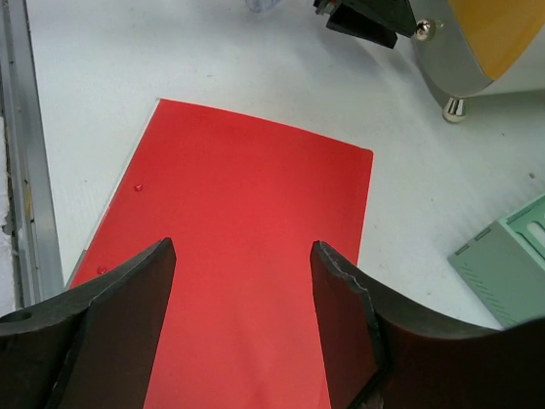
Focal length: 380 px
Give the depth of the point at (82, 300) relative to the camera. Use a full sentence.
Along the camera's viewing axis, the point at (82, 300) is 0.085 m out.
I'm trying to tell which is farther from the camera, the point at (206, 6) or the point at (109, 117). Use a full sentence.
Between the point at (206, 6) and the point at (109, 117), the greater distance from the camera belongs to the point at (206, 6).
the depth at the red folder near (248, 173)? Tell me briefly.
The depth of the red folder near (248, 173) is 0.393 m.
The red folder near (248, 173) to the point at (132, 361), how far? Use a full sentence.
A straight line from the red folder near (248, 173) to the point at (132, 361) would be 0.302 m long.
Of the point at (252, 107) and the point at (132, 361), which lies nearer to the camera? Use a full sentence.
When the point at (252, 107) and the point at (132, 361) are compared by distance to the camera, the closer is the point at (132, 361).
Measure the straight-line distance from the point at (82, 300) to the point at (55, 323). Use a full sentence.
The point at (55, 323) lies at a distance from the point at (82, 300) of about 0.018 m.
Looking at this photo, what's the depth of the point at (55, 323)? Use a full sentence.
Along the camera's viewing axis, the point at (55, 323) is 0.068 m out.
